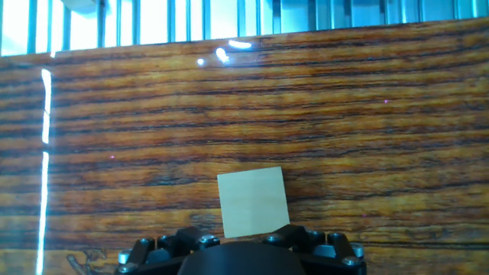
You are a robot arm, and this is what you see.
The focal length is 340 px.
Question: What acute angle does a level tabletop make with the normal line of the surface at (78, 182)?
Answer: About 90 degrees

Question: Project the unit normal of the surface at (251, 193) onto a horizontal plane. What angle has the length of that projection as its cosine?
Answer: About 89 degrees

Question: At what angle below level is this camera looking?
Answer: About 85 degrees

